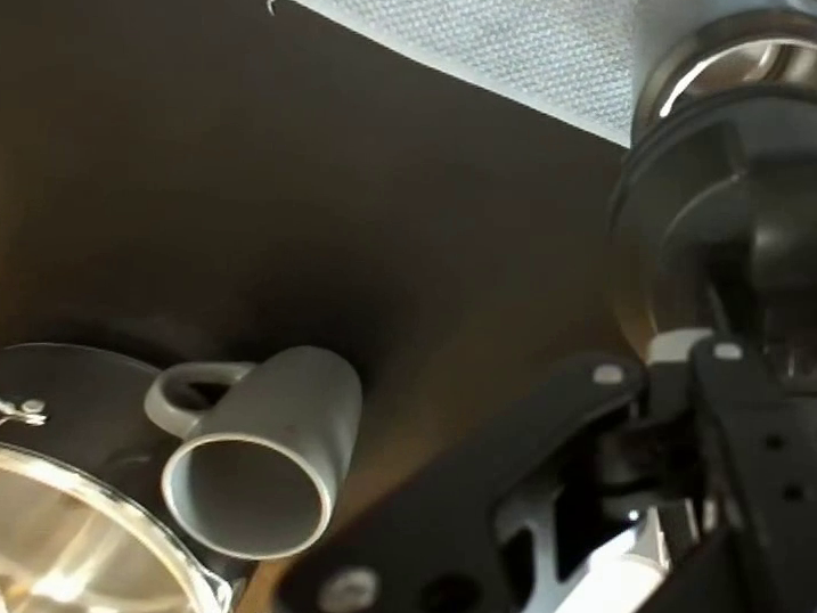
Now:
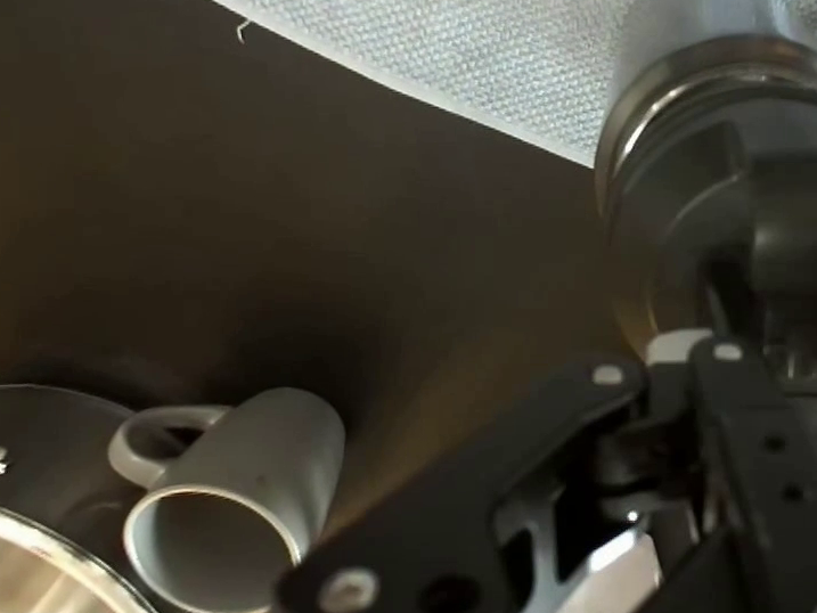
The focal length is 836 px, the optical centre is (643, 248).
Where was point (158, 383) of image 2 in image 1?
[183, 342]
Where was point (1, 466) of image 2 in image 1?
[40, 418]
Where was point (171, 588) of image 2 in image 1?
[205, 531]
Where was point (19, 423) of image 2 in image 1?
[52, 379]
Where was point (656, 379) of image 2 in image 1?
on the gripper
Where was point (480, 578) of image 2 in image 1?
on the gripper
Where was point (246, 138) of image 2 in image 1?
[274, 106]
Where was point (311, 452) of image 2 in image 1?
[334, 405]
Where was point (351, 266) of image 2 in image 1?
[372, 229]
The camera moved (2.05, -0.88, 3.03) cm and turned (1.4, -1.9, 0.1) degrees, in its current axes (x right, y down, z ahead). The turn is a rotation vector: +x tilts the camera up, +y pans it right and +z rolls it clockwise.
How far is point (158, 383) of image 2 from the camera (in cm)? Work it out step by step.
In image 1: (183, 342)
Lens distortion: small
Without the rotation = (183, 342) rotated by (-1.4, 1.9, -0.1) degrees = (217, 362)
Disparity in x = 217 − 158 = 59 px
Pixels from centre = 217 − 643 = -426 px
Depth = (focal length × move right − pixels from centre × move ahead) / disparity = (836 × 2.05 − (-426) × 3.03) / 59 = (1713.8 − (-1290.78)) / 59 = 3004.58 / 59 = 50.9 cm
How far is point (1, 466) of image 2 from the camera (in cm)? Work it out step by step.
In image 1: (40, 418)
Lens distortion: small
Without the rotation = (40, 418) rotated by (-1.4, 1.9, -0.1) degrees = (78, 436)
Disparity in x = 78 − 1 = 77 px
Pixels from centre = 78 − 643 = -565 px
Depth = (focal length × move right − pixels from centre × move ahead) / disparity = (836 × 2.05 − (-565) × 3.03) / 77 = (1713.8 − (-1711.95)) / 77 = 3425.75 / 77 = 44.5 cm
